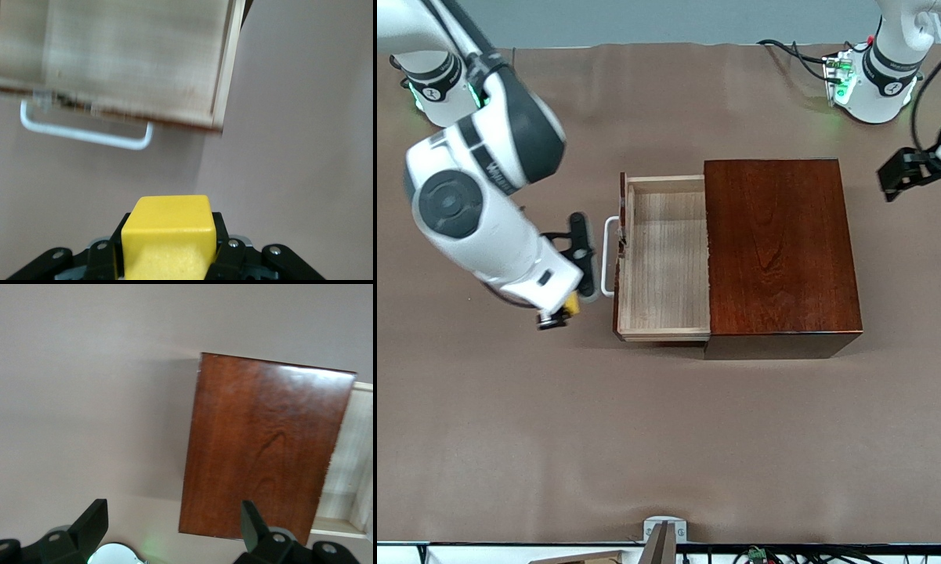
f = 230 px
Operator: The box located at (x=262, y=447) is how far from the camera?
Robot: 15.7 inches.
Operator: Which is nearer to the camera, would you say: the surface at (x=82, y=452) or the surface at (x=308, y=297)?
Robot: The surface at (x=308, y=297).
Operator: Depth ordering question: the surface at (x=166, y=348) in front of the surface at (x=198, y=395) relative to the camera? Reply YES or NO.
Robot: NO.
